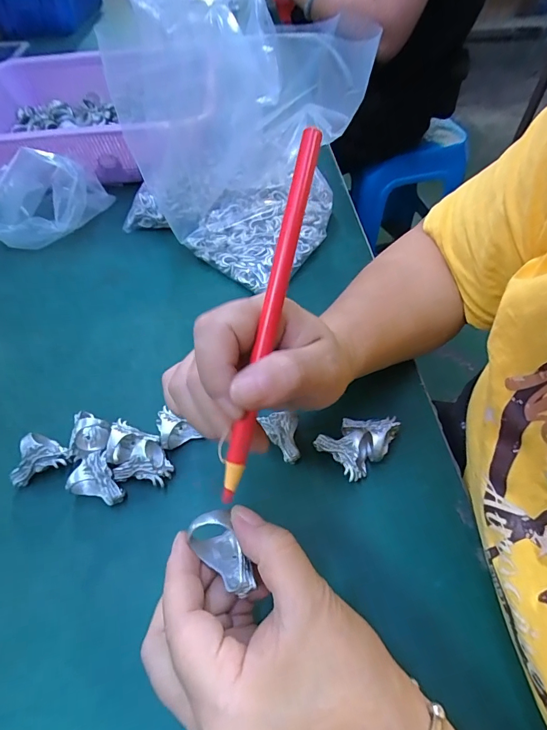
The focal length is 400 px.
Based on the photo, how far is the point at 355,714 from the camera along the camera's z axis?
0.140 metres

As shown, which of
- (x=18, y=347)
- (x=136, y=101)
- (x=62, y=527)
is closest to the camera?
(x=62, y=527)

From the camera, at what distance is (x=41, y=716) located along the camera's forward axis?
0.215 m

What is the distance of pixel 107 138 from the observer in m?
0.431

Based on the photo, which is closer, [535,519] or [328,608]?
[328,608]

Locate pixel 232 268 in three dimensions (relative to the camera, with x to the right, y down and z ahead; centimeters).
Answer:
(-4.1, -9.6, 39.3)

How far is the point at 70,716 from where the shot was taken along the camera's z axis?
215 mm

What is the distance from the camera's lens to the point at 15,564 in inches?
10.34

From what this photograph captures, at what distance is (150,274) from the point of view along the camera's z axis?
0.411m

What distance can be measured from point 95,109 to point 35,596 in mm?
603

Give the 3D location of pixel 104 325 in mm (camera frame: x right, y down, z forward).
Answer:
(-159, -37, 373)

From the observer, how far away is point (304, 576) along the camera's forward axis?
6.61 inches

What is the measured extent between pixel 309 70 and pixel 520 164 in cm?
18.2

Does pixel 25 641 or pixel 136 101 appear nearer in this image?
pixel 25 641

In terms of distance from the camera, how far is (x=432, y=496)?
272 mm

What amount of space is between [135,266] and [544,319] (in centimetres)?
36.9

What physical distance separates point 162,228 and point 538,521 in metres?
0.429

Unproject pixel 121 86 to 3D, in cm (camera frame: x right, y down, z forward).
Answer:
(-21.0, -38.6, 54.8)

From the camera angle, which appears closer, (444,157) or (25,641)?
(25,641)

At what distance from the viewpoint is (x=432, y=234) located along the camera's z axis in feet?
1.008

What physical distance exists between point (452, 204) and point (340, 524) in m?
0.247

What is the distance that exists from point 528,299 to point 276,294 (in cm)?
12.6

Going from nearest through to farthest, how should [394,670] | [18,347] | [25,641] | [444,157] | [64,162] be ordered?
[394,670] → [25,641] → [18,347] → [64,162] → [444,157]
